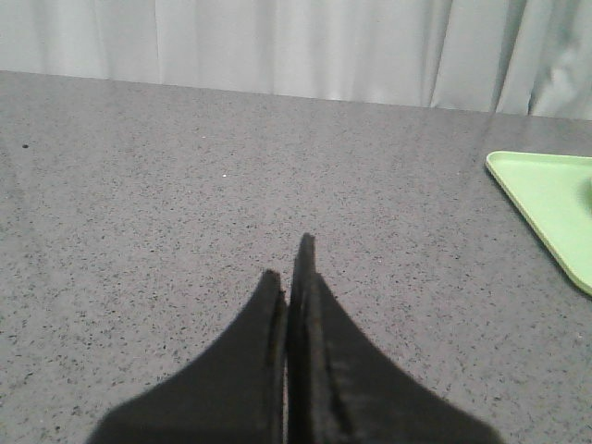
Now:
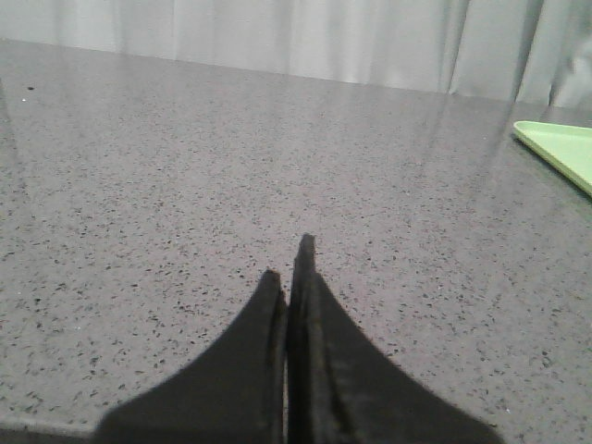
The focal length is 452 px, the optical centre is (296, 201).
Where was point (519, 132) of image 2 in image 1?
[489, 166]
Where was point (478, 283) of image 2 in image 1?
[431, 371]
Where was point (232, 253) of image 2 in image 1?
hidden
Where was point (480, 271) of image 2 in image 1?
[434, 356]
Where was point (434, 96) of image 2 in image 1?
[415, 112]
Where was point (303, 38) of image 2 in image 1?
[287, 58]
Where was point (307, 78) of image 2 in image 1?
[292, 96]
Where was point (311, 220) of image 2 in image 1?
hidden
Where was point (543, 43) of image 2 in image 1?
[522, 57]
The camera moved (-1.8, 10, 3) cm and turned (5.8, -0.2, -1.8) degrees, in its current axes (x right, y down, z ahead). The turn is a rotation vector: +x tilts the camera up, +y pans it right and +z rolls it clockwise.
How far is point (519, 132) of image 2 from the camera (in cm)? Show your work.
In image 1: (489, 166)
Lens distortion: small
Corrected for the turn = (489, 166) rotated by (-5.8, 0.2, 1.8) degrees = (491, 218)
Disparity in y = 218 - 132 = 86 px
Pixels from centre = 218 - 201 = 17 px
Depth = (focal length * move down - pixels from centre * move ahead) / disparity = (452 * 10 - 17 * 3) / 86 = (4520 - 51) / 86 = 4469 / 86 = 52.0 cm
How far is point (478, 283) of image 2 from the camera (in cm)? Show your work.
In image 1: (431, 371)
Lens distortion: small
Corrected for the turn = (431, 371) rotated by (-5.8, 0.2, 1.8) degrees = (433, 430)
Disparity in y = 430 - 283 = 147 px
Pixels from centre = 430 - 201 = 229 px
Depth = (focal length * move down - pixels from centre * move ahead) / disparity = (452 * 10 - 229 * 3) / 147 = (4520 - 687) / 147 = 3833 / 147 = 26.1 cm
